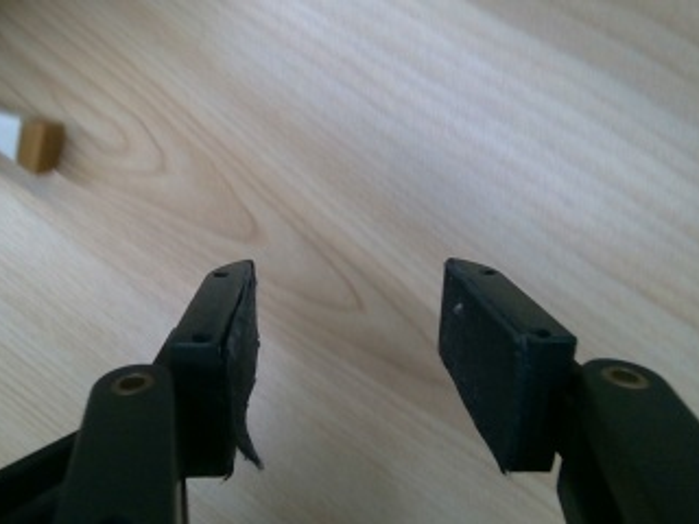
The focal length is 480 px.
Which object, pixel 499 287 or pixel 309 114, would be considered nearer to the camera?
pixel 499 287

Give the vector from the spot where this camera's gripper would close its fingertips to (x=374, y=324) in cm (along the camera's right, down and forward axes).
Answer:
(0.8, 1.1, 3.6)

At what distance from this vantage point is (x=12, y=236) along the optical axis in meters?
0.142

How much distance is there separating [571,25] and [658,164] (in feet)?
0.170

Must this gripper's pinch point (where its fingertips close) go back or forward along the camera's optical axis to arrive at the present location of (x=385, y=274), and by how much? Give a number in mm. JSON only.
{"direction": "forward", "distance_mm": 37}

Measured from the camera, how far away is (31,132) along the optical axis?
127 mm

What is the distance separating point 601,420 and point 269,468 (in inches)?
4.32

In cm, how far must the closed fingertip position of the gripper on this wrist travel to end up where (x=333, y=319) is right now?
3.7

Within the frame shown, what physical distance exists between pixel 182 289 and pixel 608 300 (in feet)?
0.436

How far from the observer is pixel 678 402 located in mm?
66

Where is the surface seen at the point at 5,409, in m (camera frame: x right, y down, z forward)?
(-0.109, 0.047, 0.141)

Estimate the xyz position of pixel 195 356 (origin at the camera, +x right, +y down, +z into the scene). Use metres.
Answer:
(-0.023, 0.014, 0.070)

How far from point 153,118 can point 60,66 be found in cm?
3.6

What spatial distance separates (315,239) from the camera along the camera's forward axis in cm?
14.8

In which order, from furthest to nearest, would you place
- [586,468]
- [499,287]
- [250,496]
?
1. [250,496]
2. [499,287]
3. [586,468]

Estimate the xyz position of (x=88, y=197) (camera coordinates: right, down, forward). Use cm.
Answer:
(-8.3, -2.1, 14.4)

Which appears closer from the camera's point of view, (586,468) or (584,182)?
(586,468)

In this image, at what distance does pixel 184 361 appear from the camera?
2.76 inches

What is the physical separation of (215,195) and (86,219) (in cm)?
4.2

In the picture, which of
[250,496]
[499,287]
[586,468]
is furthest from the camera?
[250,496]

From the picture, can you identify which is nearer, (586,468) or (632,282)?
(586,468)

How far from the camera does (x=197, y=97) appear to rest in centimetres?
14.7

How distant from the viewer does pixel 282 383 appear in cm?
14.6

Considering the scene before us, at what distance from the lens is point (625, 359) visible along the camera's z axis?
15.4cm

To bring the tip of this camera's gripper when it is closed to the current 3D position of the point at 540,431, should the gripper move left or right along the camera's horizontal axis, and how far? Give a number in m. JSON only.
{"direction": "right", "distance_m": 0.030}

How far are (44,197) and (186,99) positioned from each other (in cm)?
5.5

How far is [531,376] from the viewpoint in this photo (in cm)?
7.3
